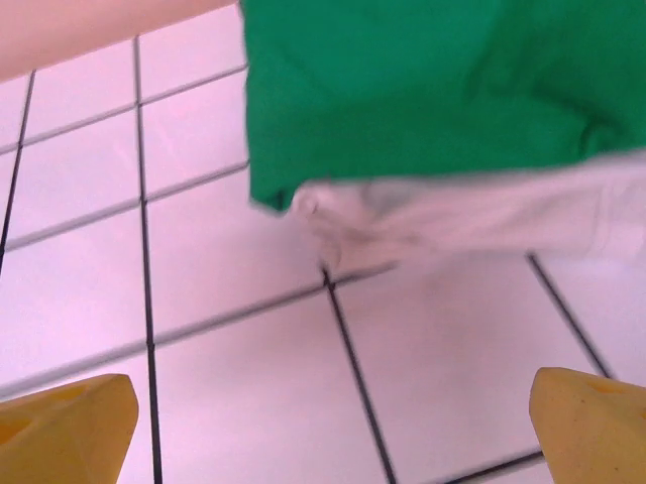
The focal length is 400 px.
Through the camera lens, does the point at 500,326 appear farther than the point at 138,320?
No

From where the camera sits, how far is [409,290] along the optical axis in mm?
200

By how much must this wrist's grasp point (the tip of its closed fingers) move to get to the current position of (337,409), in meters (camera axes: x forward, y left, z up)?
(0.086, -0.005, -0.039)

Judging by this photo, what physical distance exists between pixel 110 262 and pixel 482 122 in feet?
0.744

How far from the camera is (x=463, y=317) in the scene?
0.189 m

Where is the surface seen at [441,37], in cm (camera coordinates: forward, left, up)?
(22.9, -6.9, 12.1)

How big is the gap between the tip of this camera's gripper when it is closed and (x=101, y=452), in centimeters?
5.0

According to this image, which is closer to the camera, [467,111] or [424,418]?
[424,418]

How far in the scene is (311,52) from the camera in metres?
0.239

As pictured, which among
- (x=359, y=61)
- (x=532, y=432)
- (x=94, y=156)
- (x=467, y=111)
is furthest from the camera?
(x=94, y=156)

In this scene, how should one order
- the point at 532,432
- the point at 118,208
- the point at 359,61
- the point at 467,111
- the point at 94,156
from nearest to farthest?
the point at 532,432, the point at 467,111, the point at 359,61, the point at 118,208, the point at 94,156

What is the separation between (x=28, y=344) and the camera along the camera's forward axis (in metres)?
0.222

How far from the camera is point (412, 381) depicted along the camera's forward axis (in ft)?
0.587

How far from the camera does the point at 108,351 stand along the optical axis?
0.696 feet

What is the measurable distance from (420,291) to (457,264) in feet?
0.079

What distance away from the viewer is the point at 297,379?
18.8 cm

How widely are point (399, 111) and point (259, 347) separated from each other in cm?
14.4

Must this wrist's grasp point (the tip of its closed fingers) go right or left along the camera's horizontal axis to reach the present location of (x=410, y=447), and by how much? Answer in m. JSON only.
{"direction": "right", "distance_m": 0.035}

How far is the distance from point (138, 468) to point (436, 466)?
0.133 meters

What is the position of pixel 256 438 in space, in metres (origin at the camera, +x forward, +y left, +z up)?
(0.179, 0.030, -0.086)

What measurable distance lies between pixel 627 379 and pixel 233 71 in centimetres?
31.4

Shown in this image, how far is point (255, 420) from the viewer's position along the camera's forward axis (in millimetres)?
182

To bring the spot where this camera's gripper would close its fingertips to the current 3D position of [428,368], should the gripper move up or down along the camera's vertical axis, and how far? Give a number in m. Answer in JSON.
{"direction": "down", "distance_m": 0.021}

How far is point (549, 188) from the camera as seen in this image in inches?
7.34

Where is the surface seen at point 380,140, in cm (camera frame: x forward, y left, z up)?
(19.7, -2.8, 5.2)

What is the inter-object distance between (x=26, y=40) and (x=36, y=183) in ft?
0.530

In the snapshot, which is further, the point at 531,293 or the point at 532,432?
the point at 531,293
